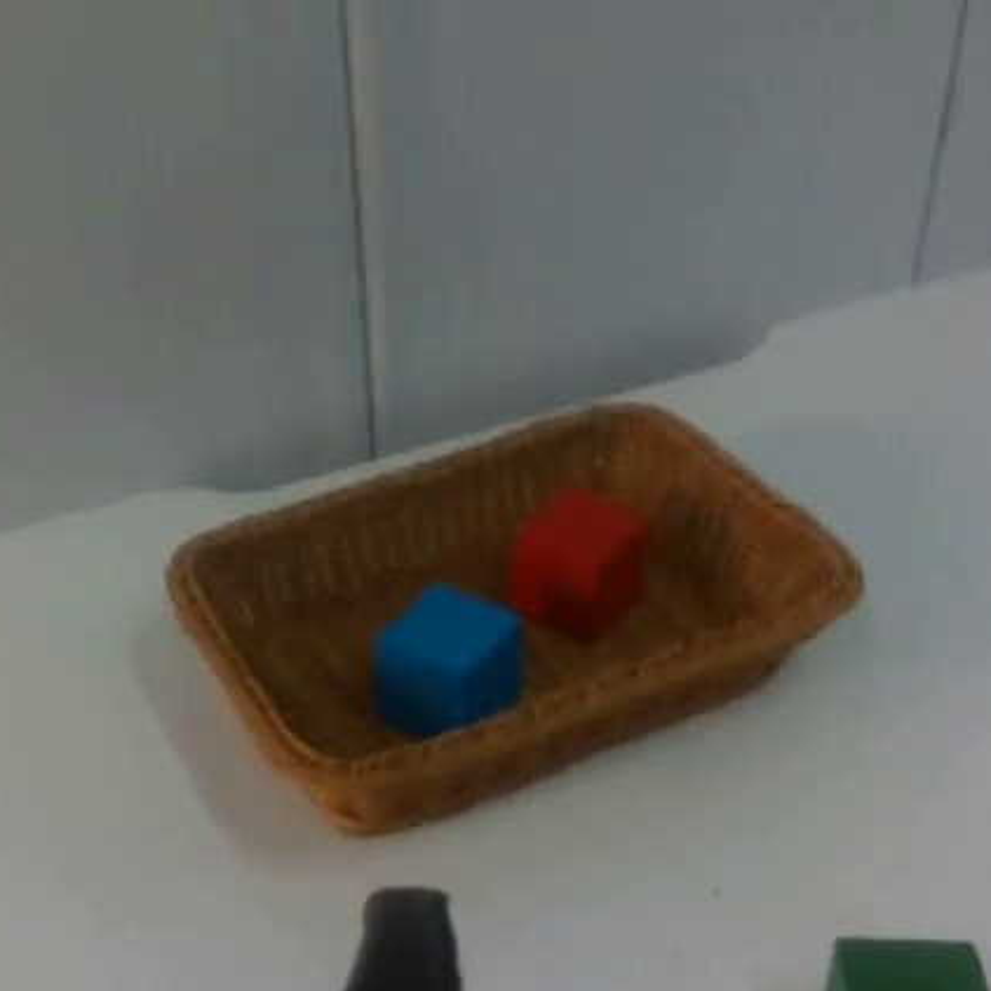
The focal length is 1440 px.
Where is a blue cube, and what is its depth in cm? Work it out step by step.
Location: (454, 656)
Opposite edges: (376, 661), (522, 661)
Apparent size = 522 - 376 = 146 px
Real size ≈ 6.7 cm
Depth = focal length × real size / apparent size = 1440 × 6.7 / 146 = 66.1 cm
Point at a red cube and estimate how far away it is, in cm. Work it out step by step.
Location: (578, 553)
Opposite edges: (549, 625), (611, 501)
Apparent size = √((611 - 549)² + (625 - 501)²) = 139 px
Real size ≈ 6.8 cm
Depth = focal length × real size / apparent size = 1440 × 6.8 / 139 = 70.4 cm
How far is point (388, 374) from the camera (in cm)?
87.2
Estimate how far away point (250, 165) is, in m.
0.76
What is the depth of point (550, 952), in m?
0.58
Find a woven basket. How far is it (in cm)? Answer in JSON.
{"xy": [287, 592], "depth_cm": 73.0}
